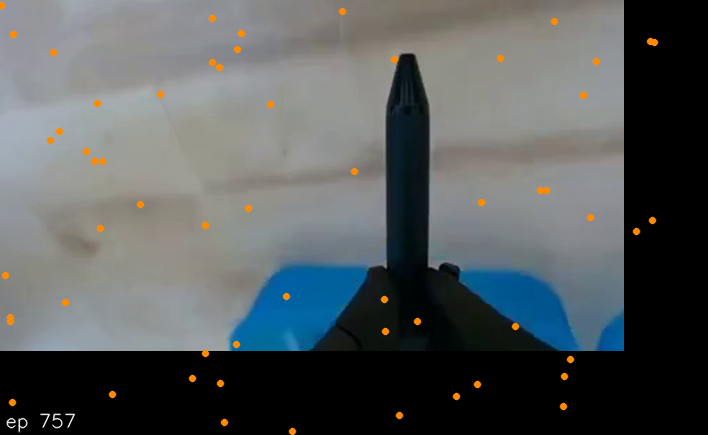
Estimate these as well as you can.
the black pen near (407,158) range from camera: 9.5 cm
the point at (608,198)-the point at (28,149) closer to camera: The point at (608,198)
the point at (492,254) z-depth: 15.8 cm
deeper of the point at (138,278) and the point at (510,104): The point at (138,278)
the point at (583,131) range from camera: 12.8 cm
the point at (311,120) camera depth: 15.0 cm
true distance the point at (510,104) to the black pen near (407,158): 5.6 cm
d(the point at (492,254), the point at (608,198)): 4.3 cm
